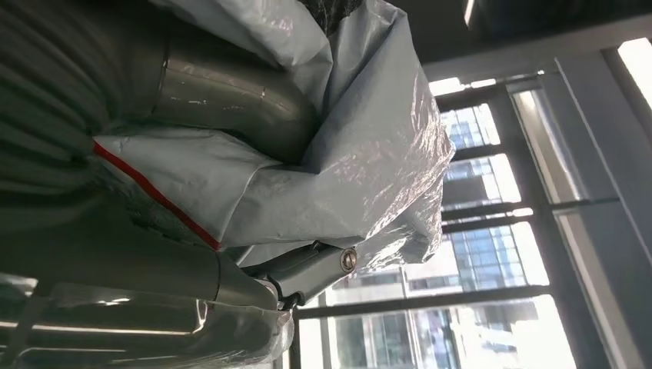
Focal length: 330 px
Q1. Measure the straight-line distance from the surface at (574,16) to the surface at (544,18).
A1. Looks like 2.6 centimetres.

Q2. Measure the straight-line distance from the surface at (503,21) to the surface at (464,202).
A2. Looks like 282.6 centimetres.

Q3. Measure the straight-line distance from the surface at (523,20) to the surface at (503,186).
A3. Looks like 281.1 centimetres.

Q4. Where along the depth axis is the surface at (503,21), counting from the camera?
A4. About 33.2 centimetres from the camera.

